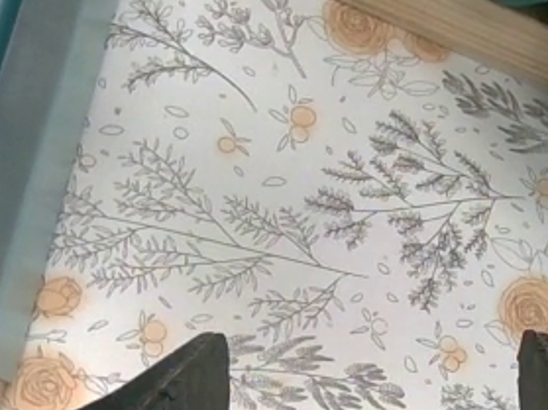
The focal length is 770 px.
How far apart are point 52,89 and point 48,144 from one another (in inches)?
1.03

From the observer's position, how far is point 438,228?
393 mm

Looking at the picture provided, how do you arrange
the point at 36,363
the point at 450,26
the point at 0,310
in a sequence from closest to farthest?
the point at 0,310 < the point at 36,363 < the point at 450,26

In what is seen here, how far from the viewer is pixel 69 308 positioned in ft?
1.157

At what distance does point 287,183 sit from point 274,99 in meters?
0.045

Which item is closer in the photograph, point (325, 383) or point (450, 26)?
point (325, 383)

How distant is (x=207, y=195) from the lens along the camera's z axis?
37.8cm

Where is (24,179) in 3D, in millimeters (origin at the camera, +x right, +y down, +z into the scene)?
(-81, -8, 268)

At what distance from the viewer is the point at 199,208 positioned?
1.232 ft

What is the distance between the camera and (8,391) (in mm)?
339

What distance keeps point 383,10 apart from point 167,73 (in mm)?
119

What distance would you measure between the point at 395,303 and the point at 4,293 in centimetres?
18.2

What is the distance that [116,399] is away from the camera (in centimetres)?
10.9

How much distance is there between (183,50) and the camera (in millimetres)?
398

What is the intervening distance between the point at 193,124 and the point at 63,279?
0.314 ft

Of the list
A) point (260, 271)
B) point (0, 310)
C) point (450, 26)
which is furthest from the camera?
point (450, 26)

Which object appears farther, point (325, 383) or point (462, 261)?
point (462, 261)

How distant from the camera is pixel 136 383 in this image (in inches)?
4.60

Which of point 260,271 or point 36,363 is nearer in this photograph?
point 36,363

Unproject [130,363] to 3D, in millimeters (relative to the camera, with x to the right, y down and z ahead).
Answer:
(-63, 71, 350)

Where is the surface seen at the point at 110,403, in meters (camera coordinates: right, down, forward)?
(-0.022, 0.027, 0.108)

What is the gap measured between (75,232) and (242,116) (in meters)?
0.098

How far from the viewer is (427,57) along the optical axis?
0.421 meters
